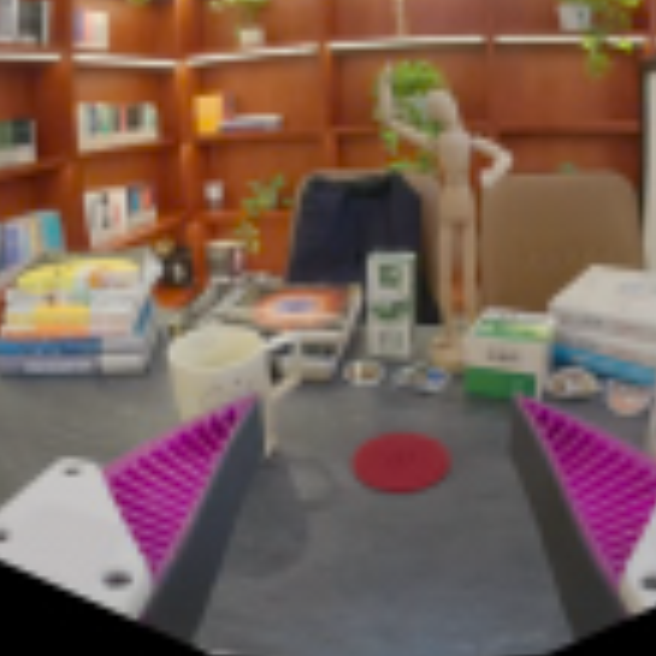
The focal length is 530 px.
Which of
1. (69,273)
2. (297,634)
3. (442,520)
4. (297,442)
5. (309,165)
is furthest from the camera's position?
(309,165)

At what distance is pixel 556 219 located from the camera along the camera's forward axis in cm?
109.7

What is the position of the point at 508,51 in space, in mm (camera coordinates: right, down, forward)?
(842, -1267, 2107)

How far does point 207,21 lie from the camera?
8.128 ft

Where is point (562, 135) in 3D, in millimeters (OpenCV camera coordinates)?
(1123, -883, 2214)

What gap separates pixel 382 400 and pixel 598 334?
0.254 meters

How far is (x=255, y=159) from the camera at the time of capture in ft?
8.943

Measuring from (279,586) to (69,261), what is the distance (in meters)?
0.600

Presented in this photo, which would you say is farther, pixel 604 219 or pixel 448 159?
pixel 604 219

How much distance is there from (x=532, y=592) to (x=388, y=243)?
0.977m

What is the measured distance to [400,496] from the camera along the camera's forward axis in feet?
1.429

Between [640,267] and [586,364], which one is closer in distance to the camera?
[586,364]

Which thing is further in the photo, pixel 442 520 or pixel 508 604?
pixel 442 520

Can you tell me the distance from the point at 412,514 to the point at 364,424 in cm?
14.6

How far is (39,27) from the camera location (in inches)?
61.92

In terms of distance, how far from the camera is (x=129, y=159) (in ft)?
8.111

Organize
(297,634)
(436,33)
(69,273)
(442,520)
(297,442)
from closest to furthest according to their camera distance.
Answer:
(297,634)
(442,520)
(297,442)
(69,273)
(436,33)

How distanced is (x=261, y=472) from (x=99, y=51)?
6.810ft

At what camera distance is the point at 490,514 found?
396 millimetres

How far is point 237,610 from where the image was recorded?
0.326 meters

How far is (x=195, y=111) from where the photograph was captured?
257.0 centimetres

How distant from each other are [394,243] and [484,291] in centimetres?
23.7

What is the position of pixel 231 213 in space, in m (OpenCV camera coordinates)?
(-0.525, -0.598, 2.763)
